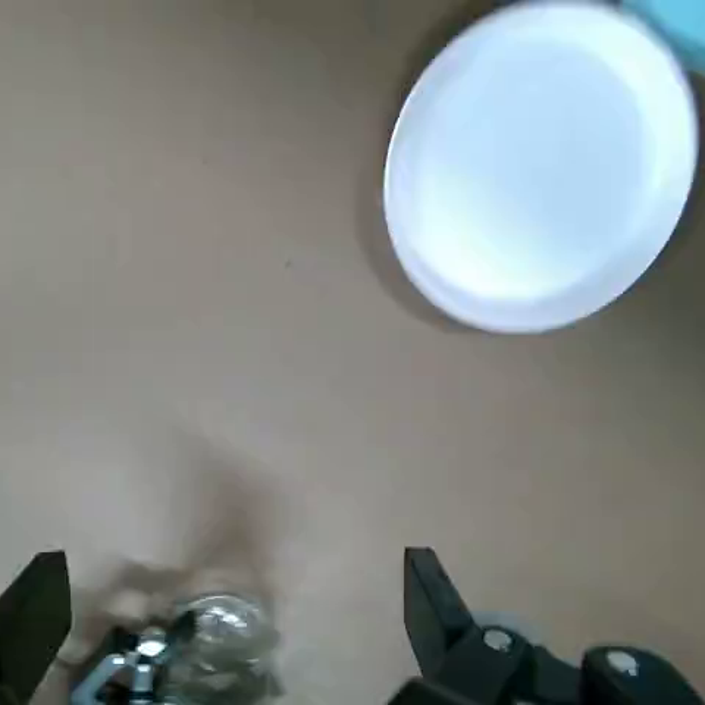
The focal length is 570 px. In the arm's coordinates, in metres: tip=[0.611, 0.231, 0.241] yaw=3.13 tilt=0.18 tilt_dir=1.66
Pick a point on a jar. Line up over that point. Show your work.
Jar: pixel (219, 635)
Where the gripper would land: (253, 333)
Error right in the image ≈ -0.031 m
Error up in the image ≈ -0.249 m
Image right, in the arm's axes = (cos(yaw), sin(yaw)) = (cos(3.13), sin(3.13)) = (-1.000, 0.012)
Image up, in the arm's axes = (-sin(yaw), cos(yaw)) = (-0.012, -1.000)
Move = error right × image right + error up × image up = -0.031 × (-1.000, 0.012) + (-0.249) × (-0.012, -1.000) = (0.034, 0.249) m
Goal = tip + move = (0.611, 0.231) + (0.034, 0.249) = (0.645, 0.480) m
Distance to move = √(0.034² + 0.249²) = 0.251 m
Already lined up (within 0.02 m)? 0.251 ≥ 0.02, so no
